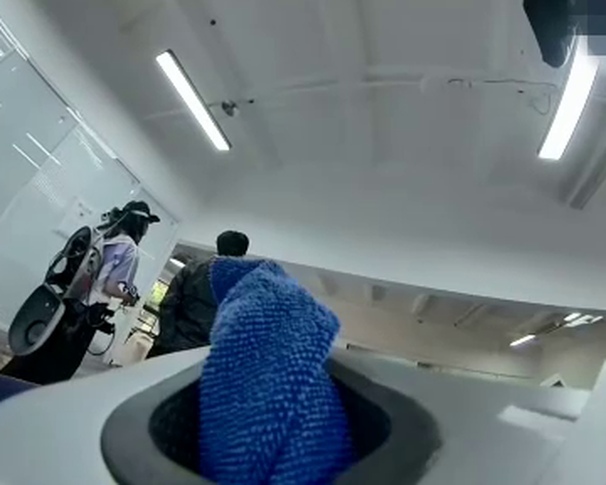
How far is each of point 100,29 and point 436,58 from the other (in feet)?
11.914

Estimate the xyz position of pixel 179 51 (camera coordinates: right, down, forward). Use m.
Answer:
(-1.371, -2.209, 2.233)

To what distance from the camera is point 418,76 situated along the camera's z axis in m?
2.115

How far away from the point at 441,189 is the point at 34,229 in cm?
454.5

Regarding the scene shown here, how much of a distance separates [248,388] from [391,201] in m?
3.229

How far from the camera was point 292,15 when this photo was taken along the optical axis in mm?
1875

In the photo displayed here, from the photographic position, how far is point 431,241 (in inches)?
105.57

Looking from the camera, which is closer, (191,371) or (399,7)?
(191,371)

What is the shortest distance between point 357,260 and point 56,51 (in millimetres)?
3975

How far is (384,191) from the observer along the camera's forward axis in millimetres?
3158

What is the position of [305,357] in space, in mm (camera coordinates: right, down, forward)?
(2, 40, 85)

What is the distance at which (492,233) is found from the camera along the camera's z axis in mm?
2525

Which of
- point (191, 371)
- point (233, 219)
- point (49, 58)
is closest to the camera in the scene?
point (191, 371)

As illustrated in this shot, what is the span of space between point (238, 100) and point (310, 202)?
5.391 ft

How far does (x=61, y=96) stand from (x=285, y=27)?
243.9 centimetres

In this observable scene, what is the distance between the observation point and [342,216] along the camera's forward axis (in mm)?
3141

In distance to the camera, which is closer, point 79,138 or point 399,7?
point 399,7

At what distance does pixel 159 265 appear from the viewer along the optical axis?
3.324m

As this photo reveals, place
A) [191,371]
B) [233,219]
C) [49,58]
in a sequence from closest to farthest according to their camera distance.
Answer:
[191,371]
[49,58]
[233,219]

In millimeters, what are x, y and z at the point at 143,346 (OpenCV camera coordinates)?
(-1233, 859, 1728)

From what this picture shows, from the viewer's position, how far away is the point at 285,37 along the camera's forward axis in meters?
2.084

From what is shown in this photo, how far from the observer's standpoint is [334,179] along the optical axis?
11.357ft
